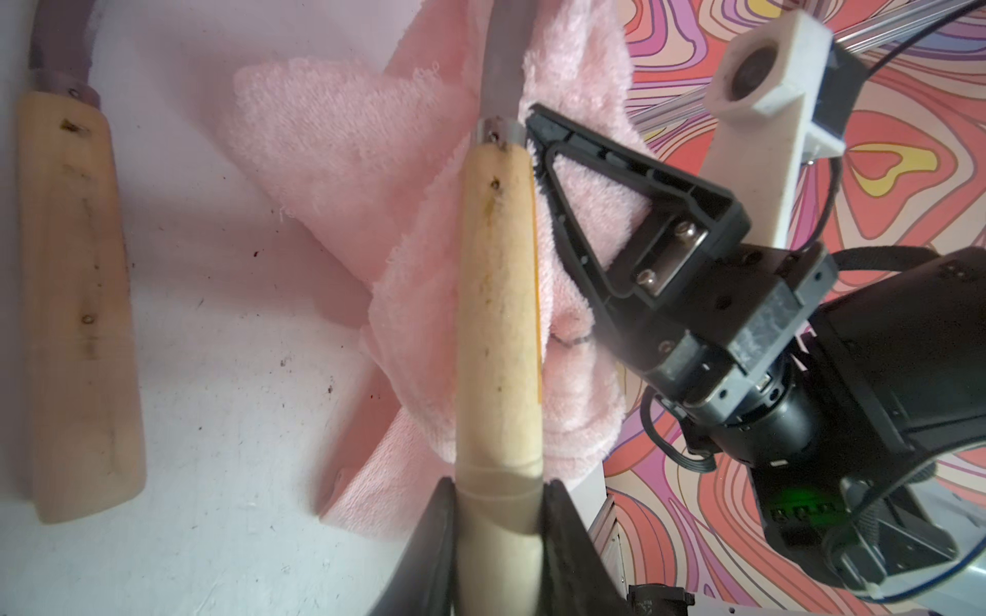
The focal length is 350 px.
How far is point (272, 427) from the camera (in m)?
0.17
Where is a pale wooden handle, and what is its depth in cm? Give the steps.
Position in the image: (498, 394)
Edge pixels: (457, 380), (540, 379)
Size in the image = √((540 - 457)² + (380 - 379)²) = 83 px
Physical size ≈ 2.0 cm
Depth = focal length × physical size / size in the image = 350 × 2.0 / 83 = 8.4 cm
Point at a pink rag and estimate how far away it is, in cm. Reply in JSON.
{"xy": [351, 142], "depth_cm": 13.6}
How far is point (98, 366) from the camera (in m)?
0.11
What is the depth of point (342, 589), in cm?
18.9
